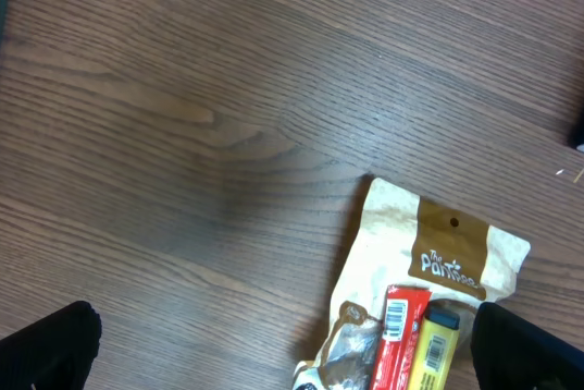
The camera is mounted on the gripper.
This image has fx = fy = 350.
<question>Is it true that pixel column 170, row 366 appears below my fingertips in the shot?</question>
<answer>Yes.</answer>
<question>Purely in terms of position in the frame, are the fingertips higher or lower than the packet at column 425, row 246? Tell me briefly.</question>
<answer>In the frame, the fingertips appear lower than the packet at column 425, row 246.</answer>
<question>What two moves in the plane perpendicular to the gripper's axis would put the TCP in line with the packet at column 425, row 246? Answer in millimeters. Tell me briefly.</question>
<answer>You'd move 110 millimeters to the right and 77 millimeters down.</answer>
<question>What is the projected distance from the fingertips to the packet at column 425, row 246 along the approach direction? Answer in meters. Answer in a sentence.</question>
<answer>Moving straight along its axis, the tool tip reaches the level of the packet at column 425, row 246 after 0.150 meters.</answer>
